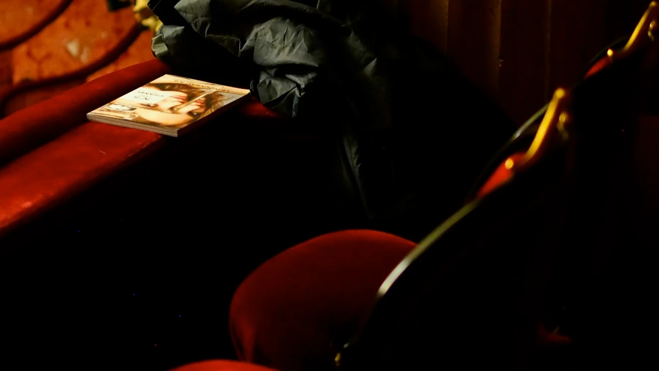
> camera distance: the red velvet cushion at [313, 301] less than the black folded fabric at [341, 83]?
yep
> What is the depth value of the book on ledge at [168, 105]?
~3.21m
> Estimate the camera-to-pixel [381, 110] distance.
~3.29m
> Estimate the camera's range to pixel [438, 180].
~3.36m
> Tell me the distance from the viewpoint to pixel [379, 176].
~3.30m
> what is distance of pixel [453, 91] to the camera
~3.41m
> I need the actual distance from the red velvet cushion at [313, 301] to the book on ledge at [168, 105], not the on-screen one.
~0.53m
